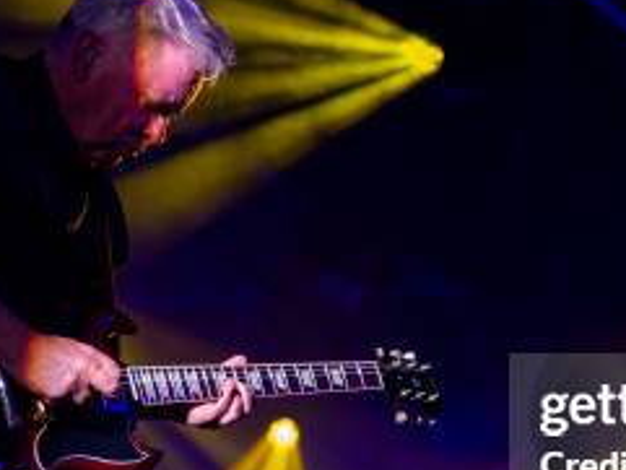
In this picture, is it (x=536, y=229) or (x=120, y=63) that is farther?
(x=536, y=229)

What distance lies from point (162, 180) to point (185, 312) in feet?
5.16

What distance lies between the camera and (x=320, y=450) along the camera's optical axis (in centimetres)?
1036

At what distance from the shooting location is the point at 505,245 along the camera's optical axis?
9.09m

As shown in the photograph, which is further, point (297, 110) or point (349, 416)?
point (349, 416)

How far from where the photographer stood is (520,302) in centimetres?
943

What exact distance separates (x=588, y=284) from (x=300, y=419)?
2.17 metres

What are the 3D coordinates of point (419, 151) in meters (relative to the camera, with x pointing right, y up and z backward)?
(0.54, 0.42, -8.45)

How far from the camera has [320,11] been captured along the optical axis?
25.0ft

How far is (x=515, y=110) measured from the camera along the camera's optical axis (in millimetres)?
8111

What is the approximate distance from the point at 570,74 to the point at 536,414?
2389 mm

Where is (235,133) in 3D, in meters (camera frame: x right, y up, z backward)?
(-0.39, 0.51, -8.40)

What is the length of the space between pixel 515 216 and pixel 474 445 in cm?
182

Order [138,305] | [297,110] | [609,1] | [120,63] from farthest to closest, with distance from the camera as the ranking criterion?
[138,305] → [297,110] → [609,1] → [120,63]

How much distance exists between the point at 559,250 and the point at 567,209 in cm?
29

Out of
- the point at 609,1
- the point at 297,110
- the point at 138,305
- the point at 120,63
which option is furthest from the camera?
the point at 138,305

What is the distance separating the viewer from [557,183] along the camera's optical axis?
864cm

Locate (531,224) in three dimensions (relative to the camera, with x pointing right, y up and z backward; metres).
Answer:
(1.19, 0.06, -8.96)

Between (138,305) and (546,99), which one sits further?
(138,305)

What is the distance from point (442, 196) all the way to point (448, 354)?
145 cm

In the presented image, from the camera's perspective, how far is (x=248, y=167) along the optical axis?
28.2ft

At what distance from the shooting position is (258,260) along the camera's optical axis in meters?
9.42

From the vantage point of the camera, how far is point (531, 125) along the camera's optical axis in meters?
8.22
